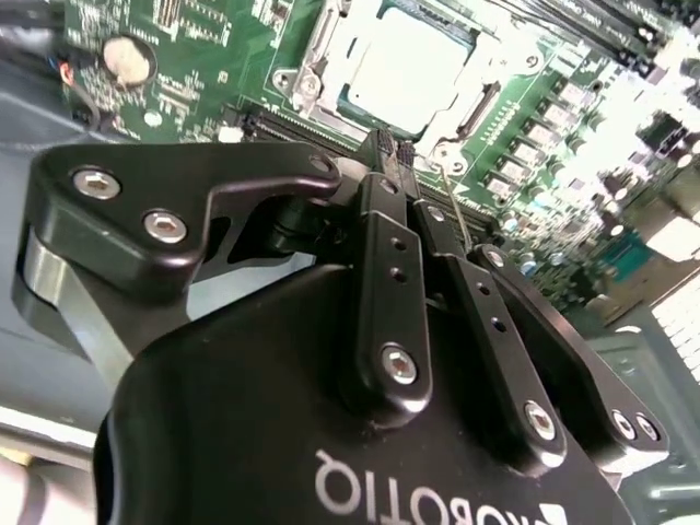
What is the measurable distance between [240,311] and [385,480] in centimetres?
3.6

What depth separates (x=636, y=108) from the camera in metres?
0.193

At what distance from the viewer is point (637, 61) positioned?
17.1 centimetres

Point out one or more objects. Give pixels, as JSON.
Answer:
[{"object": "thin silver wire locking lever", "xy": [459, 216]}]

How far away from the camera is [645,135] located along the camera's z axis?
0.656ft

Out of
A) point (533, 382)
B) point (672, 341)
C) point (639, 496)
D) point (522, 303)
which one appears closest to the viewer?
point (533, 382)

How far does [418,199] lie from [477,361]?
6.9 centimetres

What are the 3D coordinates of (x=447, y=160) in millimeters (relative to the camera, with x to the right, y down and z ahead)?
(49, -49, 210)

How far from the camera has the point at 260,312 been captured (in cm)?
7.6

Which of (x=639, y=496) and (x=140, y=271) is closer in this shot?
(x=140, y=271)

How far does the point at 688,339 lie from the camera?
195 mm

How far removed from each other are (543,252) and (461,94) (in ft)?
0.353

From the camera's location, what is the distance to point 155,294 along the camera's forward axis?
0.075 metres

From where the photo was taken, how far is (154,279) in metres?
0.073

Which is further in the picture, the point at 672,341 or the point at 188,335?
the point at 672,341

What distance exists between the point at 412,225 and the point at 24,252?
9.6 cm

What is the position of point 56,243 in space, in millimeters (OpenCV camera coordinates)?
(-49, -3, 72)

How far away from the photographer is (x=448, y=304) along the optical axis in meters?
0.104
